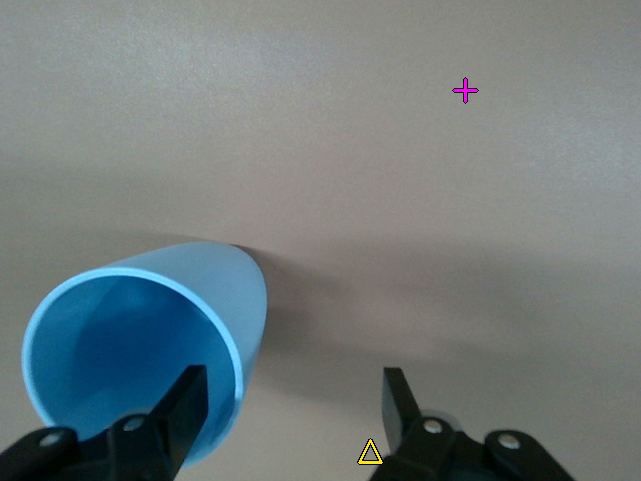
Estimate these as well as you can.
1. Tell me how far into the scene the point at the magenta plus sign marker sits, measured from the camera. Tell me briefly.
Approximately 20.6 cm.
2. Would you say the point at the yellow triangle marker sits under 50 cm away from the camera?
Yep.
